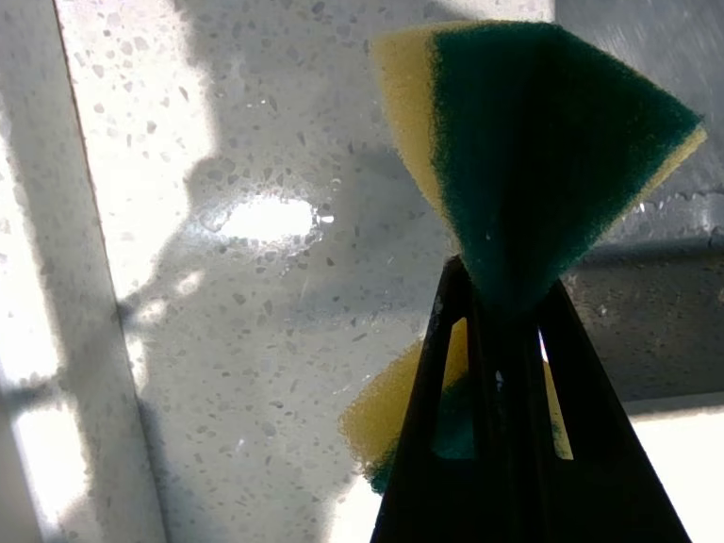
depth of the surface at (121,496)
approx. 20.7 centimetres

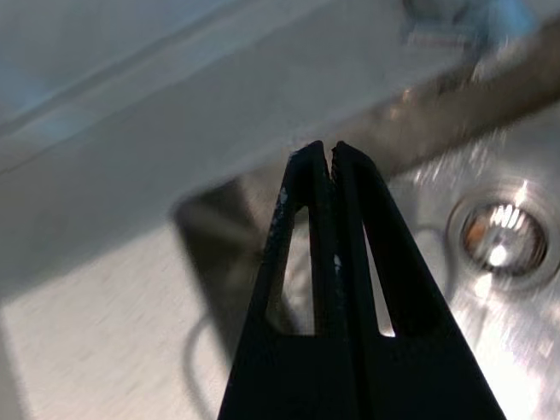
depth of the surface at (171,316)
approx. 39.6 centimetres

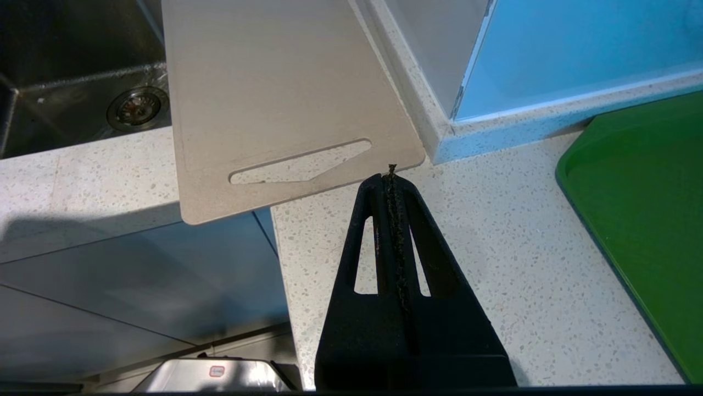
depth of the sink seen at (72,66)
approx. 69.1 centimetres

